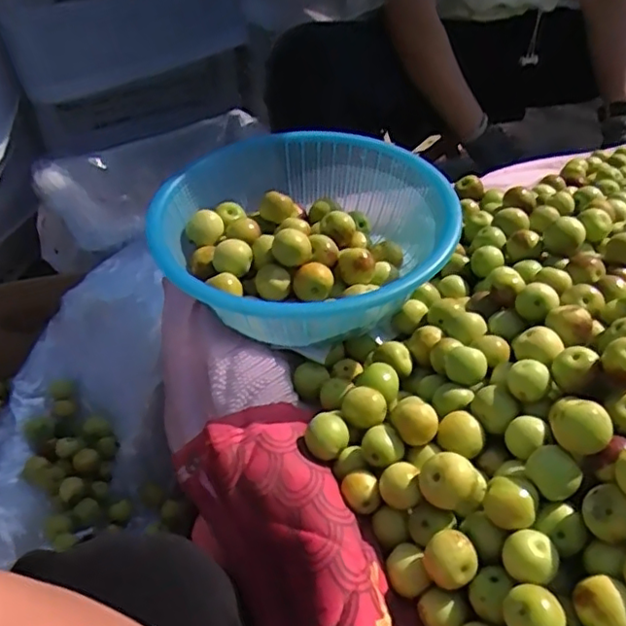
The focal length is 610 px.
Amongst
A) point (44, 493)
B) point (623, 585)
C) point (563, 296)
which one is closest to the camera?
point (623, 585)

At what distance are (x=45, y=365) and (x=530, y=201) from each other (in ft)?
2.33

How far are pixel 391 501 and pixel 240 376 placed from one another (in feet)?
0.56

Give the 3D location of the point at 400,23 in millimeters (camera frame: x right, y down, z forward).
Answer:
(126, -414, 876)

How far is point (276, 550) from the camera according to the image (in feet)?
1.36

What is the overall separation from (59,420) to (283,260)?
53.1 cm

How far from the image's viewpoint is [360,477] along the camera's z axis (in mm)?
435

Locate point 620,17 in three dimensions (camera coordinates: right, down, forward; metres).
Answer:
(0.471, -0.451, 0.937)

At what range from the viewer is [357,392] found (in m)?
0.47

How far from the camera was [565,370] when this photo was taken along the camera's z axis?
1.414 feet

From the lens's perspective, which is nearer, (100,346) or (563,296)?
(563,296)

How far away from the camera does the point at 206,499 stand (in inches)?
18.19

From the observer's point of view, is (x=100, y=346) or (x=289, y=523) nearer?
(x=289, y=523)

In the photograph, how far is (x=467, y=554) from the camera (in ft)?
1.24

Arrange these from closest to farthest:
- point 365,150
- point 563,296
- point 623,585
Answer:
point 623,585 < point 563,296 < point 365,150

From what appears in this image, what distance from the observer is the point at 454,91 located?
0.92m

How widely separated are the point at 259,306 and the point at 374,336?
0.461ft

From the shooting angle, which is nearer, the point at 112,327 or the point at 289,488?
the point at 289,488

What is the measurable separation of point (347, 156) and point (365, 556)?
15.70 inches

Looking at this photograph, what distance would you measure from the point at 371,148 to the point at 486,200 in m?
0.15

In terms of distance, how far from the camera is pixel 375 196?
0.65 m

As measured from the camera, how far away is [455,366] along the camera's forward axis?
1.552 feet

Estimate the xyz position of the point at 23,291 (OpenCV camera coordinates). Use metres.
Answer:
(-0.431, -0.033, 0.912)
